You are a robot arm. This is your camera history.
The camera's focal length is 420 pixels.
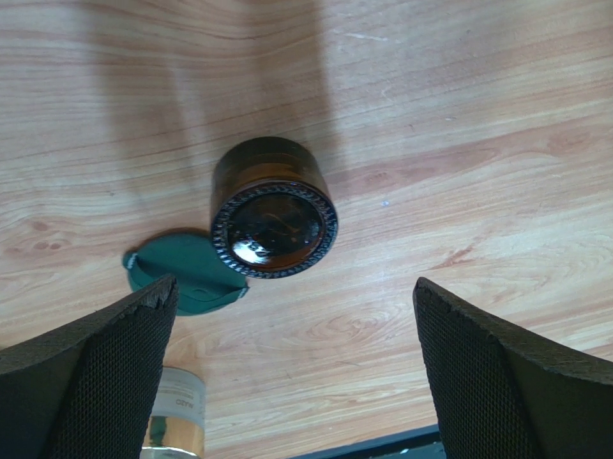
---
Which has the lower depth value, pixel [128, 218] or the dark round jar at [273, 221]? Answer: It looks like the dark round jar at [273, 221] is nearer.
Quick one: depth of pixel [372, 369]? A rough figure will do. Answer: I'd estimate 11 inches.
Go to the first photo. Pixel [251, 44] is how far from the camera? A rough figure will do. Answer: Depth: 5 inches.
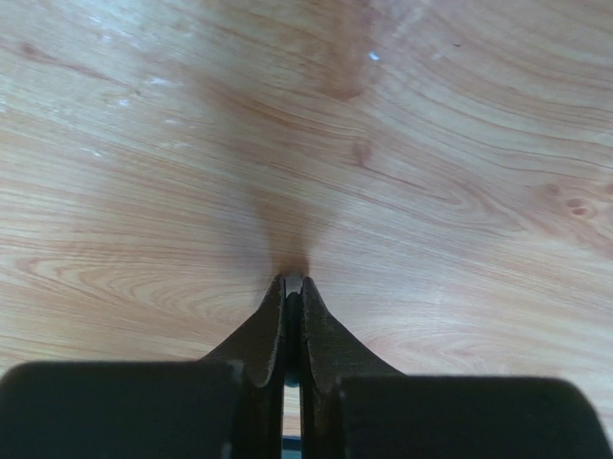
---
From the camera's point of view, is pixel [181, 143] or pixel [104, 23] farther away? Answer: Pixel [181, 143] sits farther back.
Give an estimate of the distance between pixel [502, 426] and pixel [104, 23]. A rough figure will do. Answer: Estimated: 4 inches.
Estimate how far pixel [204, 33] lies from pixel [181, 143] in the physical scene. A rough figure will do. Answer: approx 1 inch
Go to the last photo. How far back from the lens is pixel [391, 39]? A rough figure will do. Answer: Pixel [391, 39] sits about 3 inches away.
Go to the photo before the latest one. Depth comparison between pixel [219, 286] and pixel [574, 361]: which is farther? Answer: Pixel [219, 286].
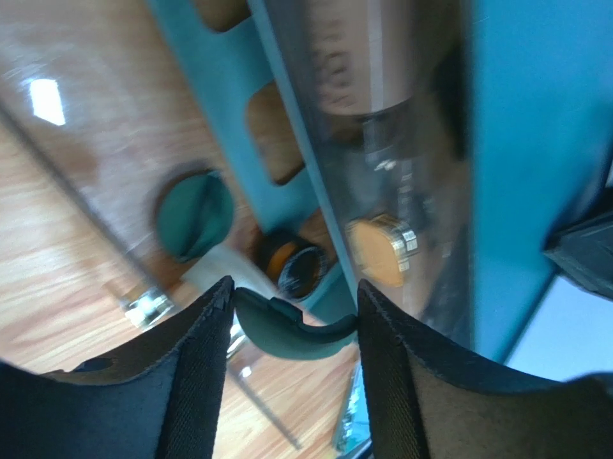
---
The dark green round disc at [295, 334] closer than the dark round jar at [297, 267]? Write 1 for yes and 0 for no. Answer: 1
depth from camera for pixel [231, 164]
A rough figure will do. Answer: Close to 10 inches.
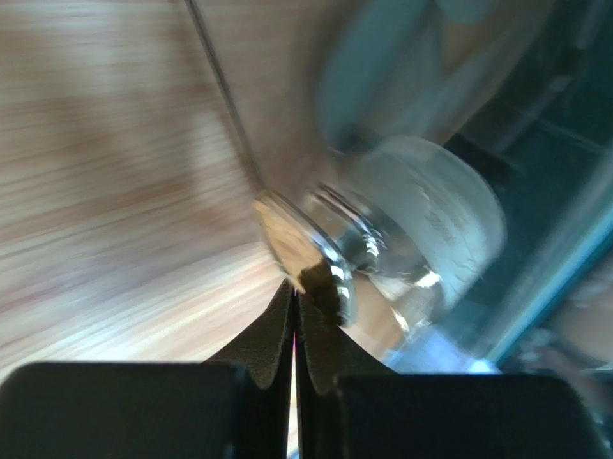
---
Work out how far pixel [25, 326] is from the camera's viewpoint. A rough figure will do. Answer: Close to 4 inches.
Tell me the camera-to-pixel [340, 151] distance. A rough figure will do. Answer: Close to 6 inches.
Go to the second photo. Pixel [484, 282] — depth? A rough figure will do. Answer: I'd estimate 6 inches.
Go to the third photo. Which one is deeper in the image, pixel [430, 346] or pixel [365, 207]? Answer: The more distant is pixel [365, 207].
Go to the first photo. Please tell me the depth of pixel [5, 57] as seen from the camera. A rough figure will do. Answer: 5 inches.
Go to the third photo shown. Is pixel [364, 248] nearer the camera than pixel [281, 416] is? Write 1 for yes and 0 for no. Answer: 1
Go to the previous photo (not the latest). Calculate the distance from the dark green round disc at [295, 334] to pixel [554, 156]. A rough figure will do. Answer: They're about 7 inches apart.
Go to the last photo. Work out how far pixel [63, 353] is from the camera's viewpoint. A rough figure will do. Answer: About 5 inches from the camera.
